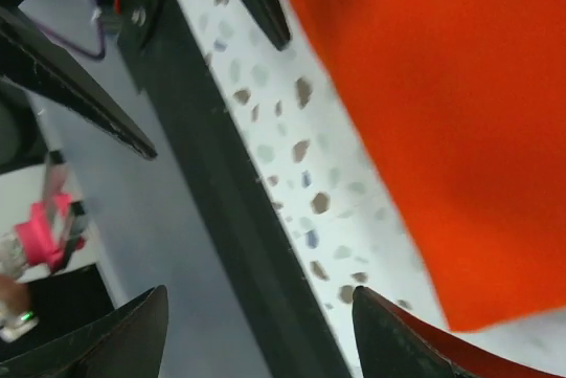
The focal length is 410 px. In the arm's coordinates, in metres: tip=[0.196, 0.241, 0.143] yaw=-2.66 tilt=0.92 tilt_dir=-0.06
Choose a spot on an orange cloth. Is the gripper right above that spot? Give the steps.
Orange cloth: at (462, 84)
Going straight down, the gripper lands at: (440, 210)
Gap right in the image ≈ 0.015 m
Gap up in the image ≈ 0.069 m
Image right, in the arm's axes = (cos(yaw), sin(yaw)) = (cos(-2.66), sin(-2.66)) = (-0.886, -0.463)
Image up, in the arm's axes = (-sin(yaw), cos(yaw)) = (0.463, -0.886)
Move = gap right · image right + gap up · image up = 0.015 · (-0.886, -0.463) + 0.069 · (0.463, -0.886) = (0.019, -0.068) m
New position = tip + move = (0.196, 0.241) + (0.019, -0.068) = (0.215, 0.173) m
Length of the move = √(0.019² + (-0.068)²) = 0.071 m
Lined up (within 0.02 m)? 0.071 ≥ 0.02, so no
